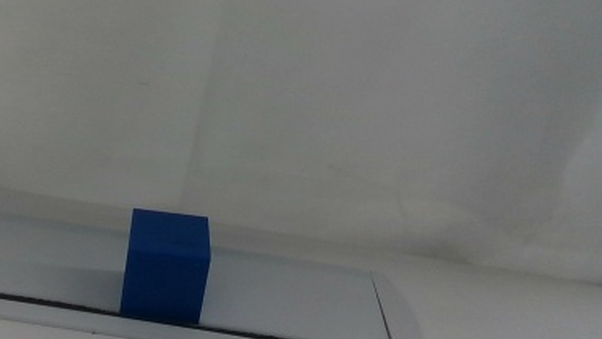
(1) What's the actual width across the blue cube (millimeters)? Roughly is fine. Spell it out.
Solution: forty-seven millimetres
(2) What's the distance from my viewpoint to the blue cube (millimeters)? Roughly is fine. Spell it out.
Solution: four hundred six millimetres
